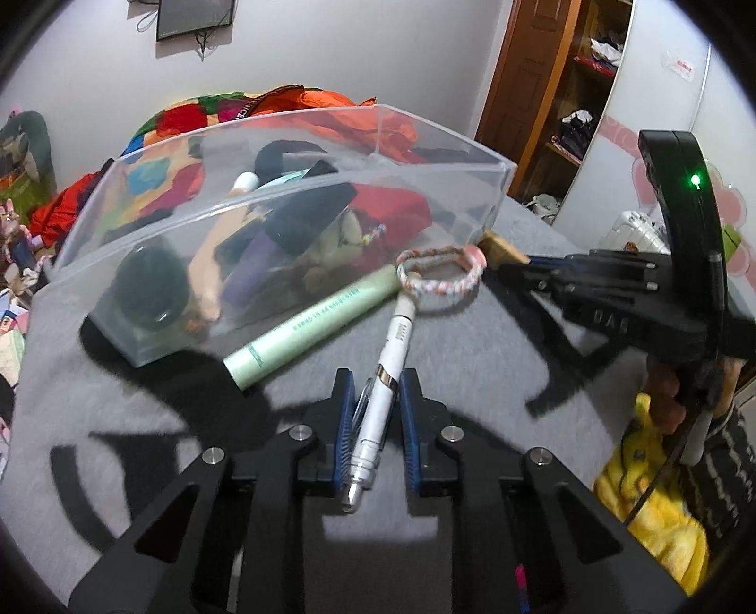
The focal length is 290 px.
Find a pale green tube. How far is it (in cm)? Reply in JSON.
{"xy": [292, 337], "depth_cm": 12.5}
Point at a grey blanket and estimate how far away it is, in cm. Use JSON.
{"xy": [486, 365], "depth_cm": 14.1}
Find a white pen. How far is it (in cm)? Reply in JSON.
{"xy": [366, 457], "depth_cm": 9.9}
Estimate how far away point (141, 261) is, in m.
0.08
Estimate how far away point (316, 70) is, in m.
1.24
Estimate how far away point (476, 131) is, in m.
2.02
